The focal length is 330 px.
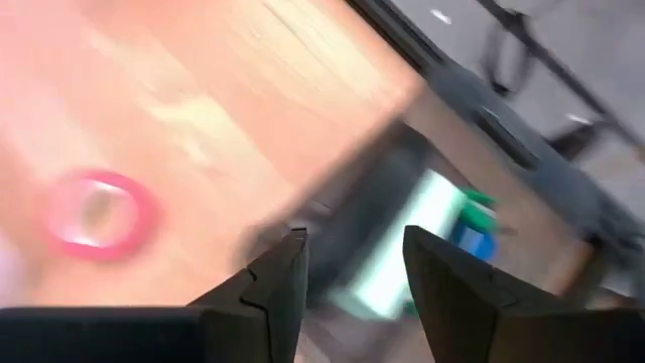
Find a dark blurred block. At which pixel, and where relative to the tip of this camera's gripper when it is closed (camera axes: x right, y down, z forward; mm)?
(368, 251), offset (17, 24, 93)

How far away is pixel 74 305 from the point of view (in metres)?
0.226

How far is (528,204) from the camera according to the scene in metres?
0.282

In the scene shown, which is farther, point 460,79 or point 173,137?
point 173,137

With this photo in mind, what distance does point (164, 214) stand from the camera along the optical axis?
0.811ft

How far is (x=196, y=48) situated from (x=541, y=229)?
0.337 meters

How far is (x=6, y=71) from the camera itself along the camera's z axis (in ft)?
0.844

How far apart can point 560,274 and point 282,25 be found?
32.4 cm

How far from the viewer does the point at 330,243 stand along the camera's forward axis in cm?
19.8

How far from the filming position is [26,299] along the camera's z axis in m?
0.223

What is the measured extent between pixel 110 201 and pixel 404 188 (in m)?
0.203

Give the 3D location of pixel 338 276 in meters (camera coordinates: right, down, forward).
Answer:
(0.008, 0.055, 0.193)

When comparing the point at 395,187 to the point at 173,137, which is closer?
the point at 395,187

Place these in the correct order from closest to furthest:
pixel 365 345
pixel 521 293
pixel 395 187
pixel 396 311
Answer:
pixel 521 293 < pixel 396 311 < pixel 395 187 < pixel 365 345

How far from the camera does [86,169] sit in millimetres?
248

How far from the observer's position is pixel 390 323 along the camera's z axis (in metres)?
0.247

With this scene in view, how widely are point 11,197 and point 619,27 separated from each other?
1.698 metres

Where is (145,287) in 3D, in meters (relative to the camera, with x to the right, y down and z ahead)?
(-0.129, 0.075, 0.234)
